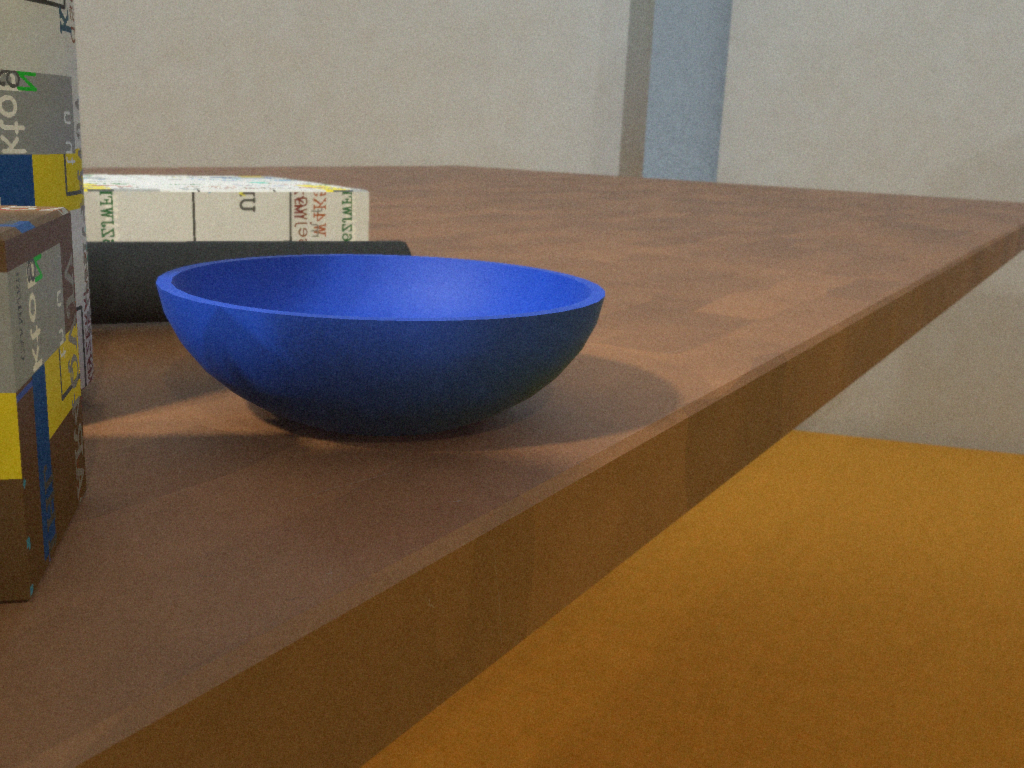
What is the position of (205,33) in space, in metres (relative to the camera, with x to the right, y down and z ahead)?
(-0.853, -0.975, 2.850)

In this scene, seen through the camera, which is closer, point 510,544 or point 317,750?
point 317,750

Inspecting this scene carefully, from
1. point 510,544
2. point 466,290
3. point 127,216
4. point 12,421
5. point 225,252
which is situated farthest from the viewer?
point 127,216

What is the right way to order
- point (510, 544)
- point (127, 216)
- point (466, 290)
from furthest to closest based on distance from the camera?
1. point (127, 216)
2. point (466, 290)
3. point (510, 544)

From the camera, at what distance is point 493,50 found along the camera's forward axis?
8.743 feet

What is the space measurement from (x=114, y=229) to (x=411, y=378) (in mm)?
227

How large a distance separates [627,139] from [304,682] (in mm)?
2162

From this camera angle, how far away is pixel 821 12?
2453 millimetres

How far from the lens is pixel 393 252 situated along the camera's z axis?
1.109ft

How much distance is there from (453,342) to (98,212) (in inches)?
9.14

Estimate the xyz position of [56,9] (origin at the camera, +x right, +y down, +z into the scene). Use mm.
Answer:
(-88, -72, 197)

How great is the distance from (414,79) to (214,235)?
2.464 metres

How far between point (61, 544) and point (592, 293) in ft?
0.388

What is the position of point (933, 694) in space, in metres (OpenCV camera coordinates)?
(0.579, 0.427, 1.408)

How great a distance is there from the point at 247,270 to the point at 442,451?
8.0 centimetres

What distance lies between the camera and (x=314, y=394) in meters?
0.192

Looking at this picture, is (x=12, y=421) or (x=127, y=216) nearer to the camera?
(x=12, y=421)

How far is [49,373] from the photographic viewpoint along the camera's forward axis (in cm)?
14.6

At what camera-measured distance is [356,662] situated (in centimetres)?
14.4

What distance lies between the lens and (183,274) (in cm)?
22.8

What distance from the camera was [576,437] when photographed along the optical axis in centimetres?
22.0

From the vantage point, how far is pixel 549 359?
20.4 cm
